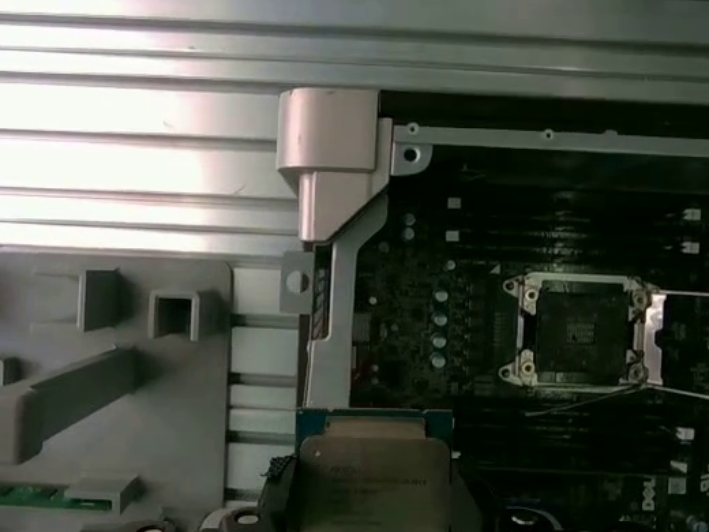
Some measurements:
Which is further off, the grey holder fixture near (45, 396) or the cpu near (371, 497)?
the grey holder fixture
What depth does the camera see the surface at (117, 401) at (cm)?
35.9 centimetres
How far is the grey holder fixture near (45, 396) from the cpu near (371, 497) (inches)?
6.8 inches
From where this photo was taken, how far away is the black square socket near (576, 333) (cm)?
34.7 centimetres
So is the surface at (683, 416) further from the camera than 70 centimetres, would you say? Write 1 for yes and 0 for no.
0
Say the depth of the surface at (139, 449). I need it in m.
0.359 metres
